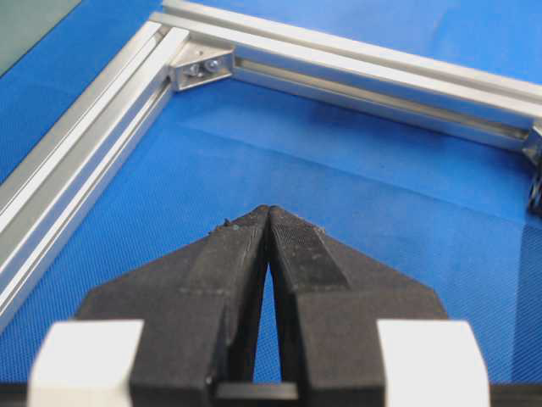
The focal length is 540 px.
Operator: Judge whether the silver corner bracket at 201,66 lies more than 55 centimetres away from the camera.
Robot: No
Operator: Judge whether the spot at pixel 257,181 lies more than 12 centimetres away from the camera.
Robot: Yes
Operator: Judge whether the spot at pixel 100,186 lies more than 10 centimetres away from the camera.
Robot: Yes
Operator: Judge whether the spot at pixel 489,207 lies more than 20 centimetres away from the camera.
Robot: Yes
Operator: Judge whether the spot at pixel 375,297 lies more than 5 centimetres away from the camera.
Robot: Yes
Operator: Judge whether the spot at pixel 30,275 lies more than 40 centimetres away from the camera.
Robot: No
